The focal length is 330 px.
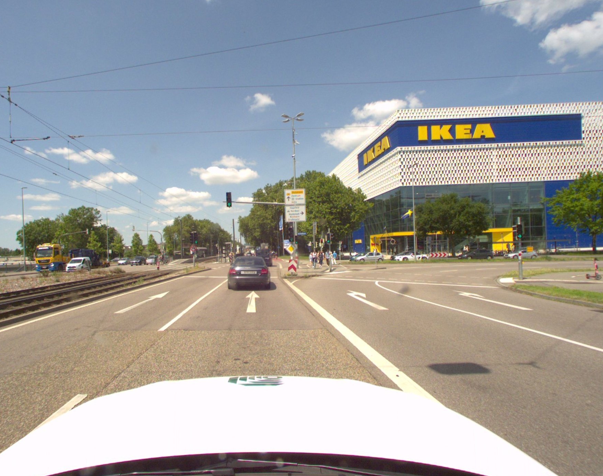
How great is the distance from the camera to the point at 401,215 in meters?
71.4

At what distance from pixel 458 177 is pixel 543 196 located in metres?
15.5

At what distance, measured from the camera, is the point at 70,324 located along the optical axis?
6500 millimetres

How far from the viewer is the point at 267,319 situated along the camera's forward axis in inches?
295

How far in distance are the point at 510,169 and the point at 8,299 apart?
9186 cm

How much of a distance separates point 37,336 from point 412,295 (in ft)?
36.8

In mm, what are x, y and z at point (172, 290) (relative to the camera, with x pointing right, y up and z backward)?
(-5471, -2166, -13232)

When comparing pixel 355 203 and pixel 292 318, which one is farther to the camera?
pixel 355 203

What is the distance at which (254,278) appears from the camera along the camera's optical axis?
13055 mm

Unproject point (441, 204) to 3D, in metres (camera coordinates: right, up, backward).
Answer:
(22.29, 5.29, -59.16)

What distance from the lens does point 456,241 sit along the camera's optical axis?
6290 centimetres

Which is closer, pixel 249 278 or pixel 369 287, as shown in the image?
pixel 249 278

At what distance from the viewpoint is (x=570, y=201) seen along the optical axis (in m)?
64.9

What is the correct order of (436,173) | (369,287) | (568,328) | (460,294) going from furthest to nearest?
(436,173)
(369,287)
(460,294)
(568,328)

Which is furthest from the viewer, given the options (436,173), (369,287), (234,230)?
(436,173)

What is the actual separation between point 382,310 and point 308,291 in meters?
4.62

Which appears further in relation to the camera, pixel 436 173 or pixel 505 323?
pixel 436 173

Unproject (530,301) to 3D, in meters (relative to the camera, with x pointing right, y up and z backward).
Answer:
(6.80, -1.93, -11.28)

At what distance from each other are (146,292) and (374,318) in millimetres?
9103

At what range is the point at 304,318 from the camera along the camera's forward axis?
769cm

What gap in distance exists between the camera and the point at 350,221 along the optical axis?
66.2 m

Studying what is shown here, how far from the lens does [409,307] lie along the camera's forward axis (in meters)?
9.35

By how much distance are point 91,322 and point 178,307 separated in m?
2.53
